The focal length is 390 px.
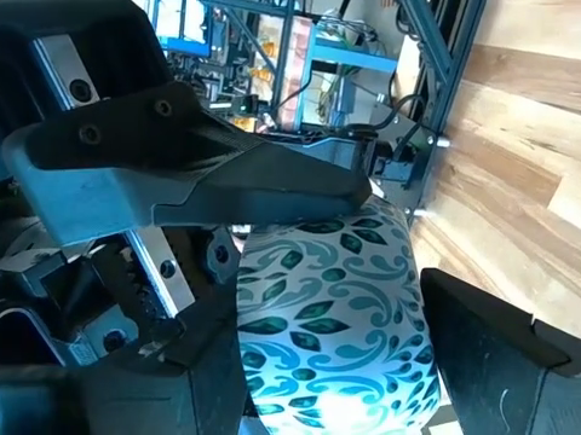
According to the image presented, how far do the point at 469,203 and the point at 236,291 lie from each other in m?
0.459

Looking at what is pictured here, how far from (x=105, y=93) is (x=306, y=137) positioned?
45.3 cm

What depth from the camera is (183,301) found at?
147mm

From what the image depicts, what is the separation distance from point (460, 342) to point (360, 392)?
2.4 cm

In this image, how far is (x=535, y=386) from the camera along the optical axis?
2.29 inches

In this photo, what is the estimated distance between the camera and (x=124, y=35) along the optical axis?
5.09 inches

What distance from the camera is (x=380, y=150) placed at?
1.793 feet

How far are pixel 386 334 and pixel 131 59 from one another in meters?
0.117

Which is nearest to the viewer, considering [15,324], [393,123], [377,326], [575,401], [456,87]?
[575,401]

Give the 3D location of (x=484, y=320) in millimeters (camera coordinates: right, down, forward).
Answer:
(37, 20, 72)

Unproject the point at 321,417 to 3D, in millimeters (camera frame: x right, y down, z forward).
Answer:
(7, 42, 81)

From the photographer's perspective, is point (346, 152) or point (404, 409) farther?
point (346, 152)

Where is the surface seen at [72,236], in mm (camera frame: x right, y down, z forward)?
(-58, 5, 107)

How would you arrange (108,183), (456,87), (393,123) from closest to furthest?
(108,183), (456,87), (393,123)

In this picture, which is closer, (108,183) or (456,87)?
(108,183)

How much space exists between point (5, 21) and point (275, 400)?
115 mm

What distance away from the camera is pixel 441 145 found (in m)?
0.534

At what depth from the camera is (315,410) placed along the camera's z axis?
3.18 inches

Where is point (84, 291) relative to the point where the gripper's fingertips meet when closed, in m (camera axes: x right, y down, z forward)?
(-0.085, 0.005, 0.026)

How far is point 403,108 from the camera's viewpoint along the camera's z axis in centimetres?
59.9

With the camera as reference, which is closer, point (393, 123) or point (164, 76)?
point (164, 76)

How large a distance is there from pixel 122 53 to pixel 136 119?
3.0cm

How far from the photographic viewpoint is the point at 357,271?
0.083 m

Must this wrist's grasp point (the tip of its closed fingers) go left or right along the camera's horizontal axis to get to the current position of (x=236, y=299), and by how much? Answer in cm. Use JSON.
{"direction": "left", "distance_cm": 2.8}

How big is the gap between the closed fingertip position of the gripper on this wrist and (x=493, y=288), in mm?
389

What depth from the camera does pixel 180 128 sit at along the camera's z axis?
0.415 ft

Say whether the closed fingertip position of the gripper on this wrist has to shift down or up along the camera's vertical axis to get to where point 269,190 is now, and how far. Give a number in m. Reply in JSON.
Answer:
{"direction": "up", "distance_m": 0.026}
